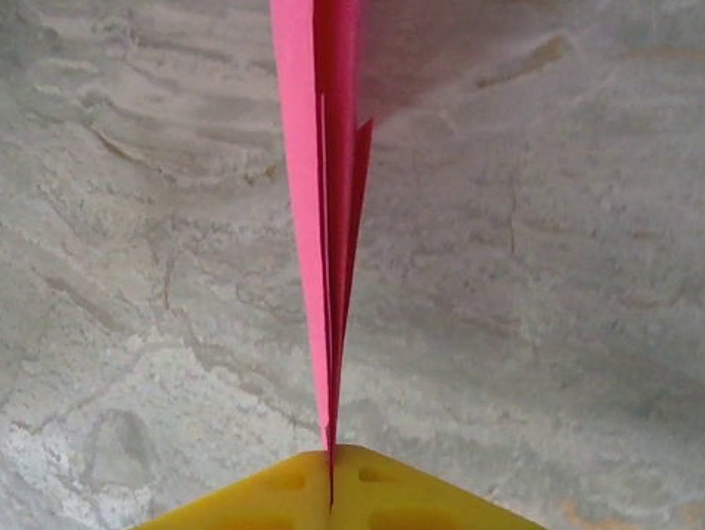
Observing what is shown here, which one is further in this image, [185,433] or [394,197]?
[185,433]

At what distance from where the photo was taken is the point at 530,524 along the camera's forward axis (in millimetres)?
68

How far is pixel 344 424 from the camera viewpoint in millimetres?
170

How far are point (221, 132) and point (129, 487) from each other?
0.130m

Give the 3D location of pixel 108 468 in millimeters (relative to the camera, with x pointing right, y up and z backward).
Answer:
(-89, -74, -205)

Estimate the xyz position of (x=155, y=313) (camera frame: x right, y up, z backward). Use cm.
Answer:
(-6.8, -1.7, -19.5)

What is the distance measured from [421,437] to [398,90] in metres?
0.097

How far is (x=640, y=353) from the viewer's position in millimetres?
141

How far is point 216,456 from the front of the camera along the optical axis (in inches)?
7.38

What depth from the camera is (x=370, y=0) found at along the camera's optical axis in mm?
163

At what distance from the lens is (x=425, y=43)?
15.8 cm

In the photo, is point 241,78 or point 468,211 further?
point 241,78

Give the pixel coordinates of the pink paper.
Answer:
(322, 129)

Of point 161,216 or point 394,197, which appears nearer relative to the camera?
point 394,197

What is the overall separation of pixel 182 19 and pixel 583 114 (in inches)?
5.10

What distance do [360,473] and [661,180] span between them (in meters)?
0.104

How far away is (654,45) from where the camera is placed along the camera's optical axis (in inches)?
5.44

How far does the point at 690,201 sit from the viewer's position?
137 millimetres
